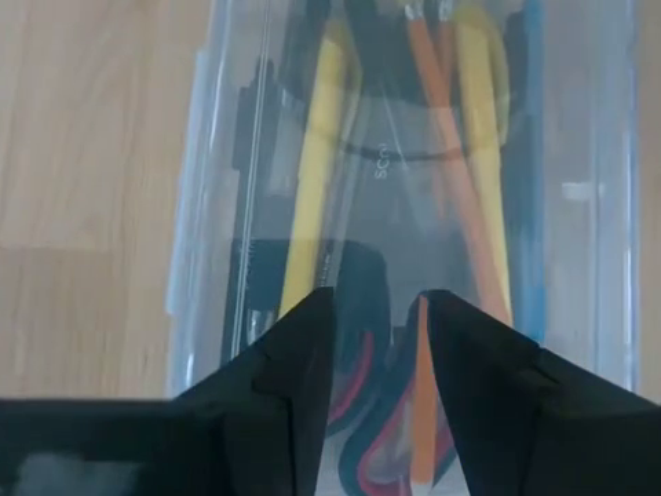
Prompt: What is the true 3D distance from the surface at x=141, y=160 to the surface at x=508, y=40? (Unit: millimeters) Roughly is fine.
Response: 141 millimetres

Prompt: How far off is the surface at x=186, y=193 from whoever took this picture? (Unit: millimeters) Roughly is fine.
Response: 149 millimetres

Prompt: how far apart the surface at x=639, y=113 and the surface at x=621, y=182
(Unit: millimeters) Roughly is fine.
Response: 27 millimetres

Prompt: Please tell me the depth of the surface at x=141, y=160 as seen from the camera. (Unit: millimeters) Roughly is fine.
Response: 148 millimetres

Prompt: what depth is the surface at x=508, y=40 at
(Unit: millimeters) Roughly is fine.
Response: 168 millimetres

